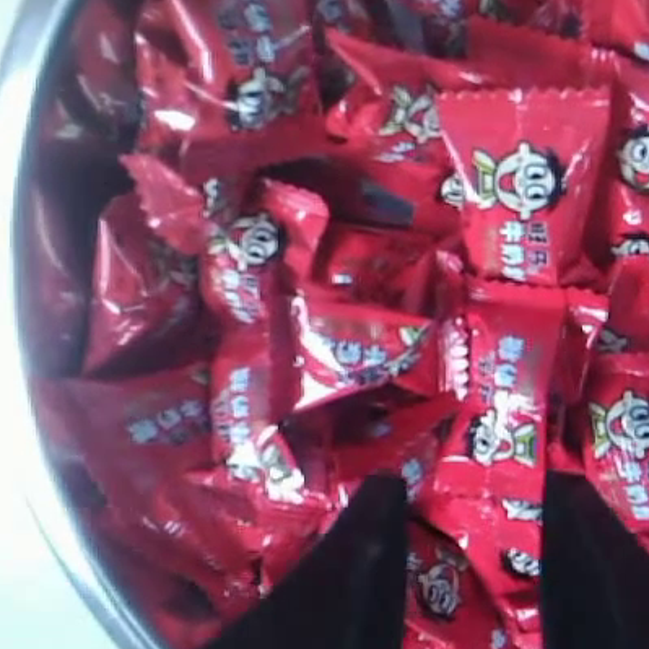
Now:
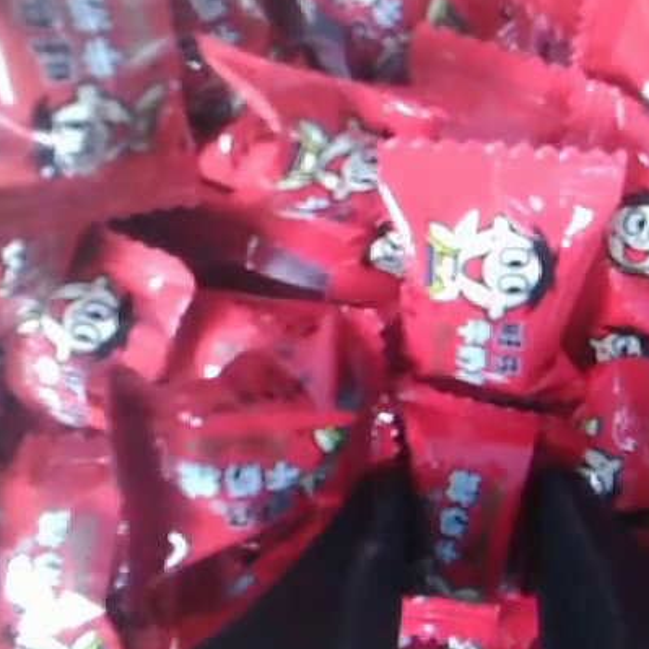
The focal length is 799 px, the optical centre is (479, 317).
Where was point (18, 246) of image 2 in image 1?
[215, 181]
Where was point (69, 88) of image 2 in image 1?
[248, 69]
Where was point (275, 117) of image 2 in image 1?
[377, 84]
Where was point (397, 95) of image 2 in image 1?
[459, 65]
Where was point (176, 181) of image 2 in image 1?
[311, 136]
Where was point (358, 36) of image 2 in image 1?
[432, 24]
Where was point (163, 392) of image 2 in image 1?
[306, 285]
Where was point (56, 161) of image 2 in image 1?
[240, 121]
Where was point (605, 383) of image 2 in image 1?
[617, 276]
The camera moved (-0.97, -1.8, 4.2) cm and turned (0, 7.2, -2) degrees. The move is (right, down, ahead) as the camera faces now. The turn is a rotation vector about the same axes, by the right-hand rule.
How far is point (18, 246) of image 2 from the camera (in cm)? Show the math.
In image 1: (215, 181)
Lens distortion: small
With the camera's turn undone = (215, 181) rotated by (0, -7.2, 2) degrees = (103, 163)
Shift in x = 103 - 18 = 85 px
Pixels from centre = 103 - 479 = -376 px
Depth = (focal length * move right - pixels from centre * move ahead) / shift = (799 * (-0.97) - (-376) * 4.2) / 85 = (-775.03 - (-1579.2)) / 85 = 804.17 / 85 = 9.5 cm
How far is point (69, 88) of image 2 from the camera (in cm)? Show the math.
In image 1: (248, 69)
Lens distortion: small
With the camera's turn undone = (248, 69) rotated by (0, -7.2, 2) degrees = (144, 48)
Shift in x = 144 - 69 = 75 px
Pixels from centre = 144 - 479 = -335 px
Depth = (focal length * move right - pixels from centre * move ahead) / shift = (799 * (-0.97) - (-335) * 4.2) / 75 = (-775.03 - (-1407)) / 75 = 631.97 / 75 = 8.4 cm
